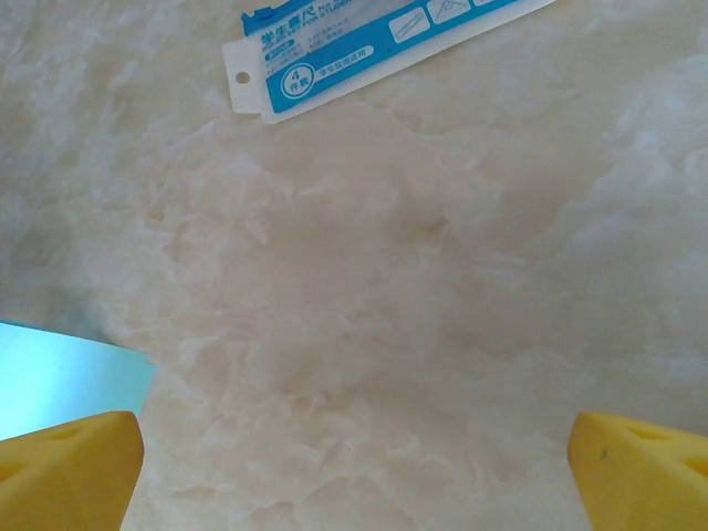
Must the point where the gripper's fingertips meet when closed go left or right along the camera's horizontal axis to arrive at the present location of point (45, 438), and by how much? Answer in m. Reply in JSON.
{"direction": "left", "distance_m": 0.056}

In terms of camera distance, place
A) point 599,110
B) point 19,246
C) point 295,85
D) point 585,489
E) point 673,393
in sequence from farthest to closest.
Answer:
point 19,246 → point 295,85 → point 599,110 → point 673,393 → point 585,489

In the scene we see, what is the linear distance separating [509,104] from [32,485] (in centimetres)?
20.2

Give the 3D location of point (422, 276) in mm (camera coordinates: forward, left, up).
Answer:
(180, -28, -2)

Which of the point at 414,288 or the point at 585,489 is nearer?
the point at 585,489

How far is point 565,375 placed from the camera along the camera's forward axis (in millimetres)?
151

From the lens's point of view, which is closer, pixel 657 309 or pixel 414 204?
pixel 657 309

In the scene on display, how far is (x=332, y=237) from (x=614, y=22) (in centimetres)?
15.4

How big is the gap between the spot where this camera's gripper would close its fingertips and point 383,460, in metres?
0.08

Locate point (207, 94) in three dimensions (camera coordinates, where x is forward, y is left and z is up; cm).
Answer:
(25.9, 8.8, 10.5)

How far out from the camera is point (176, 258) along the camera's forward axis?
227 mm

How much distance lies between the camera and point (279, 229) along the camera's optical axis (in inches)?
8.31

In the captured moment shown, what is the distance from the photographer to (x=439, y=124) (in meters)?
0.20

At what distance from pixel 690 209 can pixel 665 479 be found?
126mm

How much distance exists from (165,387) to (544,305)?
0.17m

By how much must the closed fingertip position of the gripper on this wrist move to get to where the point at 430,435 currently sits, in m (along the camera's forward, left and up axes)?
(0.067, -0.028, -0.025)

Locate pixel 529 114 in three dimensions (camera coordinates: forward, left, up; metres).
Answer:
(0.186, -0.075, 0.067)

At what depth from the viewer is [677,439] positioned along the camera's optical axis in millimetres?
75

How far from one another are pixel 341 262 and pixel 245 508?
10.9 centimetres

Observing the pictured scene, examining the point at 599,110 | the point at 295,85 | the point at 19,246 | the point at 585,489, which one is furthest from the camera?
the point at 19,246

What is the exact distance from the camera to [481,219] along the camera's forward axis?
17.9 cm

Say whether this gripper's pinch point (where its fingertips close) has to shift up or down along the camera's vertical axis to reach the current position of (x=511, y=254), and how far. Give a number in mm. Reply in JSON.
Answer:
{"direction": "up", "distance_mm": 41}

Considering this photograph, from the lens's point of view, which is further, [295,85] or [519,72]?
[295,85]

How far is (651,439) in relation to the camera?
76 millimetres

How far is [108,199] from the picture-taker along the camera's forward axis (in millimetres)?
260

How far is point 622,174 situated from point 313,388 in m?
0.15

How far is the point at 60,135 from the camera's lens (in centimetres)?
29.7
